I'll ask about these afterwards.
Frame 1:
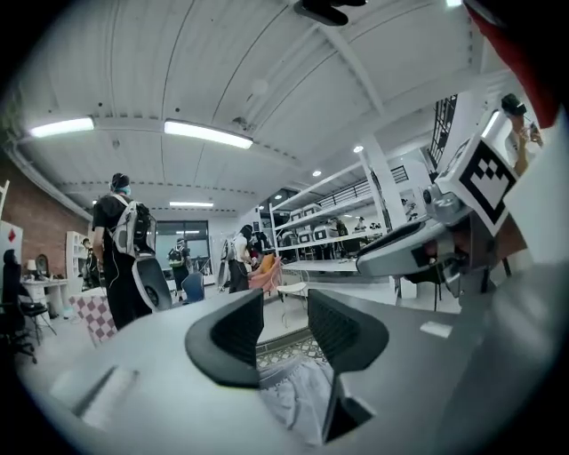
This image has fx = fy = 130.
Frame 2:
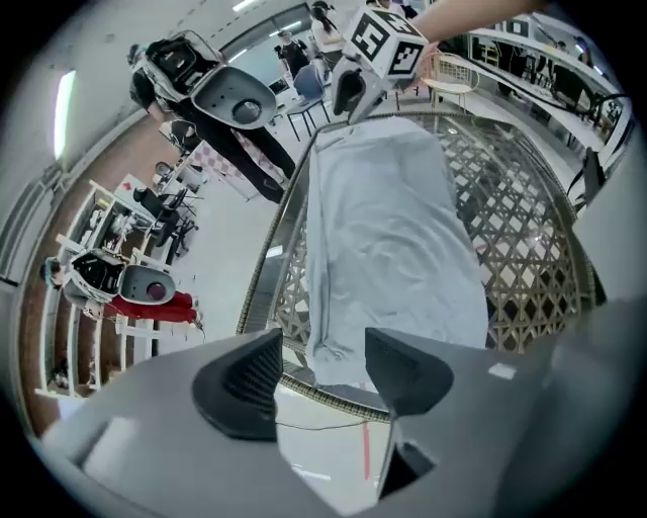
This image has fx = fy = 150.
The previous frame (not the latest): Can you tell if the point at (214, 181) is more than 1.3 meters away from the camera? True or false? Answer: true
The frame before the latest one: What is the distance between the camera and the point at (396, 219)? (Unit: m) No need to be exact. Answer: Roughly 1.5 meters from the viewpoint.
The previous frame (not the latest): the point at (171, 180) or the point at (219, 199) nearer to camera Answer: Should be the point at (171, 180).
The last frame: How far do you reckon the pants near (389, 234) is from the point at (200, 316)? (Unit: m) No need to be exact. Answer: ~1.9 meters
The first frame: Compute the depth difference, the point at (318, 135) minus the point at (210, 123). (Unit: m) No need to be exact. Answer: 0.7 meters.
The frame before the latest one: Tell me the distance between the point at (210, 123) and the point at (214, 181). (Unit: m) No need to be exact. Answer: Approximately 1.8 meters.
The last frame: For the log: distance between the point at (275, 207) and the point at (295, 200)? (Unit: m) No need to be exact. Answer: Estimated: 1.3 meters.
